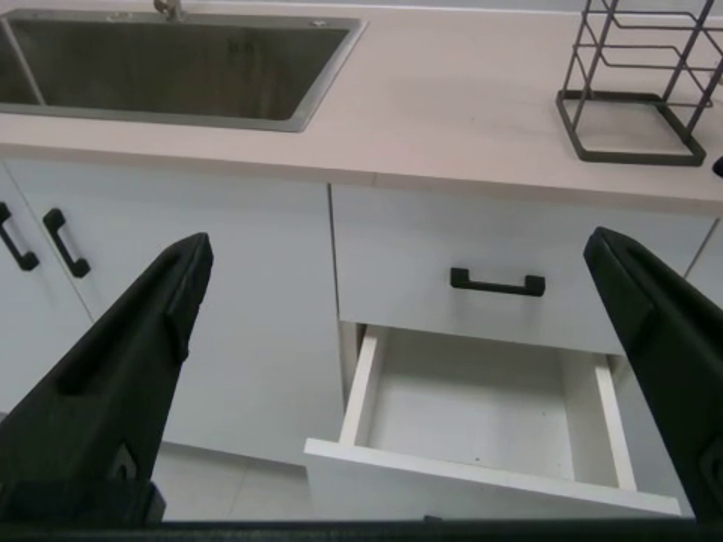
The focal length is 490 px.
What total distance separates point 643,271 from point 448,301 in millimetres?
478

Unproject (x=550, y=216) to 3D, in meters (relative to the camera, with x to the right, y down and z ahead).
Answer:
(0.185, -0.054, 0.484)

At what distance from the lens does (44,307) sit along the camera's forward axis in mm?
743

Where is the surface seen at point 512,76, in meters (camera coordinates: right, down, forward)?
(0.199, -0.257, 0.653)

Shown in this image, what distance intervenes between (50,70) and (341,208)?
0.795 m

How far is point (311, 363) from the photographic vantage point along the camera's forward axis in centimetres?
70.9

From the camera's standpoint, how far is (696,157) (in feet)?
1.528

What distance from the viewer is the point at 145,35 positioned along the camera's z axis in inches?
34.88

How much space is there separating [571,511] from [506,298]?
226 millimetres

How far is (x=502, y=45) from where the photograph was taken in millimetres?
753

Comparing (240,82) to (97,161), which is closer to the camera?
(97,161)

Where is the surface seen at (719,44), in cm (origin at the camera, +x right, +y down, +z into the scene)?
(55.4, -35.1, 76.3)

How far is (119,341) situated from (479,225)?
1.473 ft

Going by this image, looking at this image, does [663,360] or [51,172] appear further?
[51,172]

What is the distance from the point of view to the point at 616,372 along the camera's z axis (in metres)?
0.633

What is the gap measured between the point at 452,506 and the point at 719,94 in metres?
0.591

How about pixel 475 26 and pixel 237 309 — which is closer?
pixel 237 309

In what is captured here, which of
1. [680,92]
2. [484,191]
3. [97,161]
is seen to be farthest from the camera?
[680,92]

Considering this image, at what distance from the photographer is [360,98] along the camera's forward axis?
23.69 inches

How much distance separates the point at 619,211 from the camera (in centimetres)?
46.7

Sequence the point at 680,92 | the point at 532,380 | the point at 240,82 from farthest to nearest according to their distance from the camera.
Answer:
the point at 240,82 > the point at 532,380 > the point at 680,92

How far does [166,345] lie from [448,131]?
18.78 inches

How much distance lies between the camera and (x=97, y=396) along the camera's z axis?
79mm
